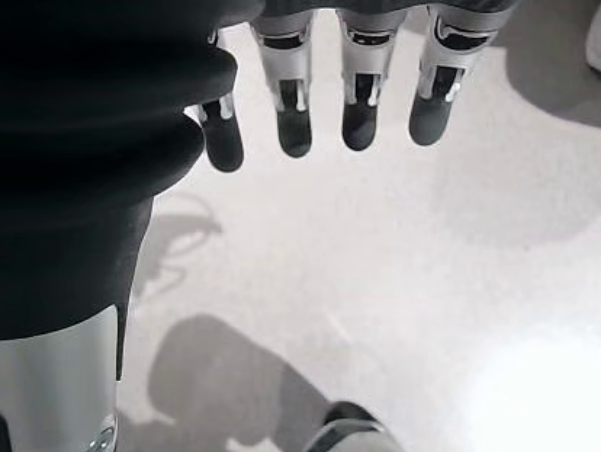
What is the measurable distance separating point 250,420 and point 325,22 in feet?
1.864

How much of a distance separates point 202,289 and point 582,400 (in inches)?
19.09

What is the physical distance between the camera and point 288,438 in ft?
1.849

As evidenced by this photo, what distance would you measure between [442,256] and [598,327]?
0.197 meters

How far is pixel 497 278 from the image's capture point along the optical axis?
0.550 meters

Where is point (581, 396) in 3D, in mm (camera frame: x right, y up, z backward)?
(326, -198, -506)

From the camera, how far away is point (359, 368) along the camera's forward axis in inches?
22.17

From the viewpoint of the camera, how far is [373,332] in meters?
0.568

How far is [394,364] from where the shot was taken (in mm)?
556

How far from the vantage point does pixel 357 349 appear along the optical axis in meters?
0.568

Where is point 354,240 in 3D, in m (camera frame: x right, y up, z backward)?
(0.074, -0.021, -0.595)

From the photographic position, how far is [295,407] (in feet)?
1.865

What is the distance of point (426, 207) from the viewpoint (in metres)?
0.585

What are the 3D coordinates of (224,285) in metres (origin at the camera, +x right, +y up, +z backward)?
(-0.101, -0.081, -0.613)

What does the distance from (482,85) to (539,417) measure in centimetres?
42.8

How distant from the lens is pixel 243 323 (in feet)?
1.969

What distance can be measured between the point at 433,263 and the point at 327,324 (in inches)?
6.23

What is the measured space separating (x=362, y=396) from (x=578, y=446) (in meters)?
0.248
